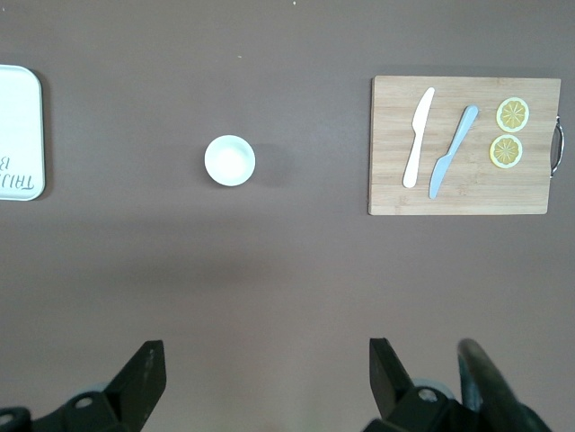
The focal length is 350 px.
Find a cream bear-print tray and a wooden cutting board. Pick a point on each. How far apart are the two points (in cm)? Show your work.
Cream bear-print tray: pixel (18, 118), depth ≈ 57.9 cm
Wooden cutting board: pixel (391, 153), depth ≈ 60.2 cm
Gap in the image plane ≈ 63.4 cm
Depth gap = 60.2 - 57.9 = 2.3 cm
Straight-line distance = √(gap in the image plane² + depth gap²) = √(63.4² + 2.3²) = 63.4 cm
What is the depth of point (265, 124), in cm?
60.0
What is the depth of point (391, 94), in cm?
58.8
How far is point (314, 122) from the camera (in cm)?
60.3
